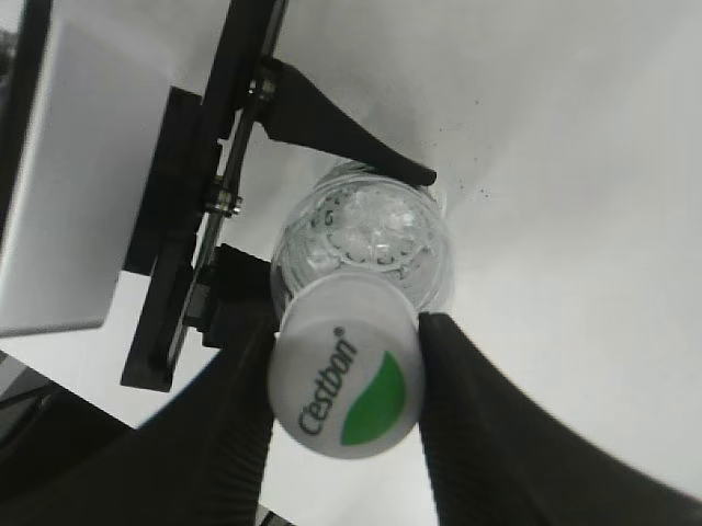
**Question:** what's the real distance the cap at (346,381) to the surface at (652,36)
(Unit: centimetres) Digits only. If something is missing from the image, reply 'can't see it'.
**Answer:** 22.2

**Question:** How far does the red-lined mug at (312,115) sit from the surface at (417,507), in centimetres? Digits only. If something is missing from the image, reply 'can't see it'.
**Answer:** can't see it

